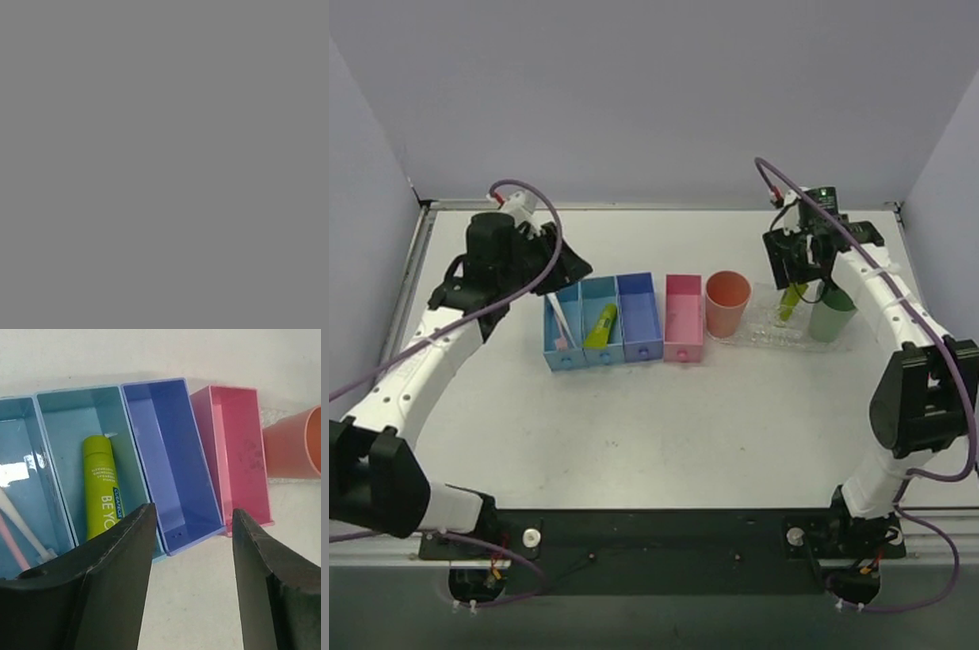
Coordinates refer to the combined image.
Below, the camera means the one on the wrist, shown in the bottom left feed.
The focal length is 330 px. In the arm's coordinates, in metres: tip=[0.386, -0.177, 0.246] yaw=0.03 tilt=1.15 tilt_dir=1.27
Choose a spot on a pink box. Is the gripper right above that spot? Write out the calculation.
Pink box: pixel (231, 450)
Where the gripper would land: (81, 519)
Offset right in the image ≈ 0.199 m
Offset up in the image ≈ 0.098 m
Image right, in the arm's axes = (cos(yaw), sin(yaw)) = (cos(0.03), sin(0.03)) = (1.000, 0.030)
Image up, in the arm's axes = (-sin(yaw), cos(yaw)) = (-0.030, 1.000)
Move = offset right * image right + offset up * image up = 0.199 * (1.000, 0.030) + 0.098 * (-0.030, 1.000) = (0.196, 0.104) m
Goal = tip + move = (0.386, -0.177) + (0.196, 0.104) = (0.582, -0.073) m
Length of the move = sqrt(0.196^2 + 0.104^2) = 0.222 m
Lined up (within 0.02 m)? 0.222 >= 0.02, so no
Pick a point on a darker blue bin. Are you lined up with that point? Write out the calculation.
Darker blue bin: pixel (167, 456)
Where the gripper would land: (81, 519)
Offset right in the image ≈ 0.109 m
Offset up in the image ≈ 0.080 m
Image right, in the arm's axes = (cos(yaw), sin(yaw)) = (cos(0.03), sin(0.03)) = (1.000, 0.030)
Image up, in the arm's axes = (-sin(yaw), cos(yaw)) = (-0.030, 1.000)
Move = offset right * image right + offset up * image up = 0.109 * (1.000, 0.030) + 0.080 * (-0.030, 1.000) = (0.107, 0.083) m
Goal = tip + move = (0.386, -0.177) + (0.107, 0.083) = (0.493, -0.094) m
Length of the move = sqrt(0.107^2 + 0.083^2) = 0.135 m
Lined up (within 0.02 m)? 0.135 >= 0.02, so no
